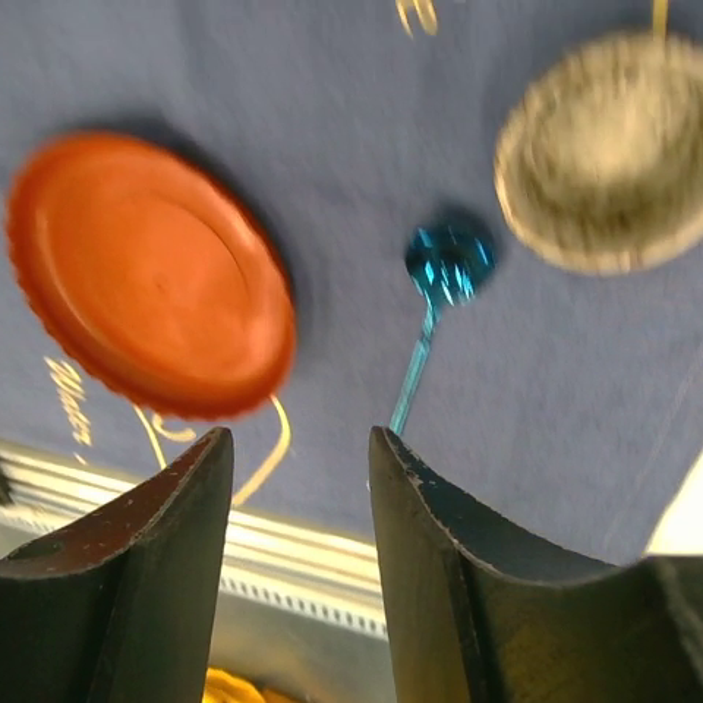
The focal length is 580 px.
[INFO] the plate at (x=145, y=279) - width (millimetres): 171
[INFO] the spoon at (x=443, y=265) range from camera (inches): 9.5
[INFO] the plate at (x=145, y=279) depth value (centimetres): 32.3
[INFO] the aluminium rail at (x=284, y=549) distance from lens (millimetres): 465
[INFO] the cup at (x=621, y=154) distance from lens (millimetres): 208
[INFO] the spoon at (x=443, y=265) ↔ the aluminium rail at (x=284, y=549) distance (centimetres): 30.7
